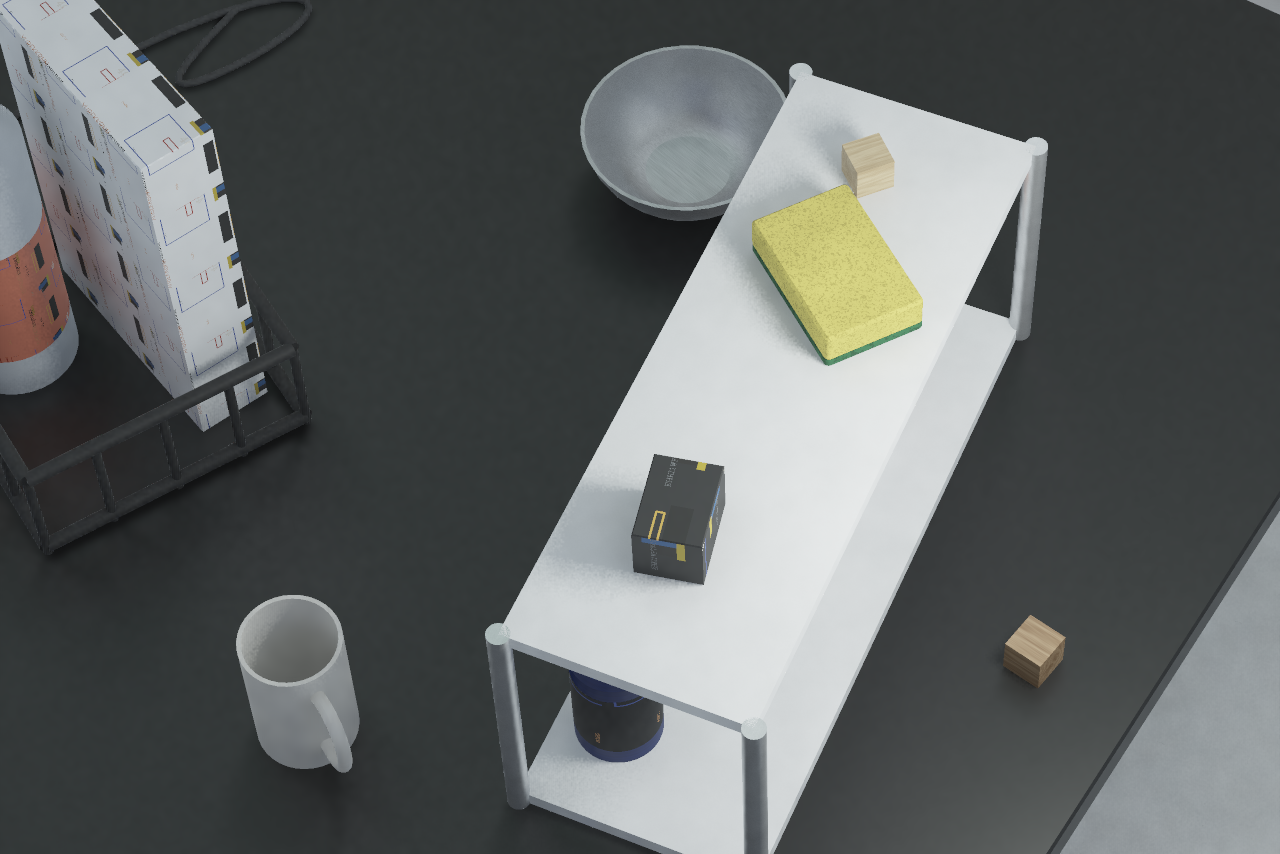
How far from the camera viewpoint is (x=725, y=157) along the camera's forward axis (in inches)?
105.88

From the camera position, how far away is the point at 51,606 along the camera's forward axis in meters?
2.489

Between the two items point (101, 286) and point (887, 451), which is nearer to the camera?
point (887, 451)

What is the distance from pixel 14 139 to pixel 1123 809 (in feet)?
4.345

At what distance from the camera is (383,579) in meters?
2.493

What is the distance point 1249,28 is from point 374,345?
2.367ft

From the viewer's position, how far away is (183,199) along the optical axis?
236.9 centimetres

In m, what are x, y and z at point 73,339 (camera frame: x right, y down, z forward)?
(-0.412, -0.064, 2.600)

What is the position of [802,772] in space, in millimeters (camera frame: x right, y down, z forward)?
(108, 230, 2382)

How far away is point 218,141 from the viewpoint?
2.720m

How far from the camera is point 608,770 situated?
2388mm

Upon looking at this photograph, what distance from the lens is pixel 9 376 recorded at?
257.4cm

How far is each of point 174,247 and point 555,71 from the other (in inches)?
17.92

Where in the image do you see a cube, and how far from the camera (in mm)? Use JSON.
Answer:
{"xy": [1034, 651], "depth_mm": 2408}

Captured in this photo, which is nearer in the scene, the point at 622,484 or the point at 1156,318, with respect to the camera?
the point at 622,484

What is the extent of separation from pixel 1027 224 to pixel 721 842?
18.99 inches

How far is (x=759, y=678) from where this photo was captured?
2.190 m

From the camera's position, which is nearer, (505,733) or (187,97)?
(505,733)
